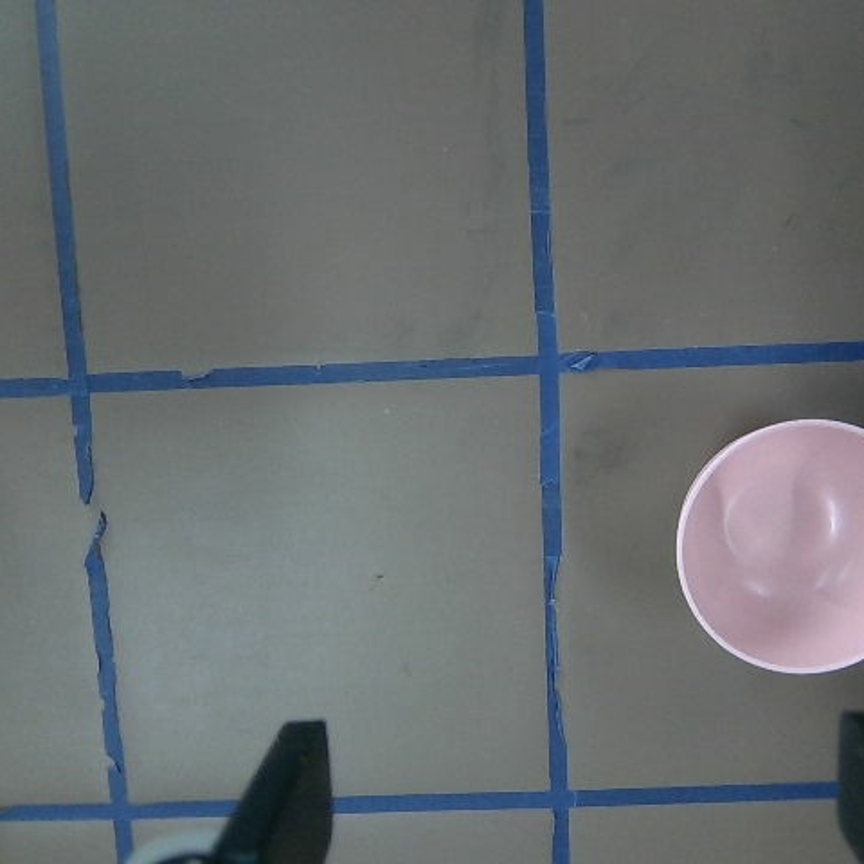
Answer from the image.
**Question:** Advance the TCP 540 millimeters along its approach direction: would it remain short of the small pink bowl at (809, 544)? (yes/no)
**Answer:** No.

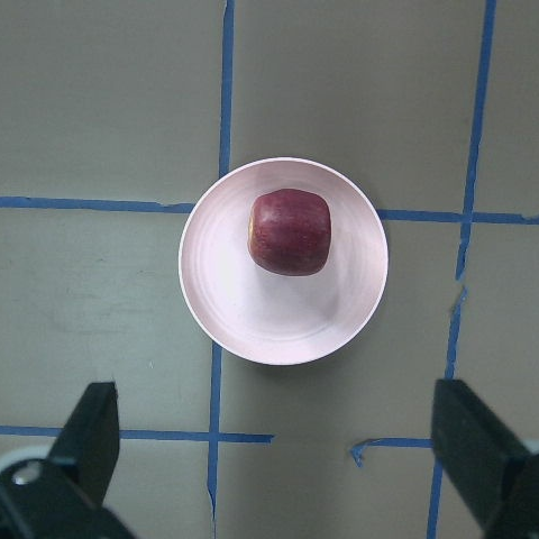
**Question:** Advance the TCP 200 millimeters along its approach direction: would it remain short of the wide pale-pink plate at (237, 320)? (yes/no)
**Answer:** Yes.

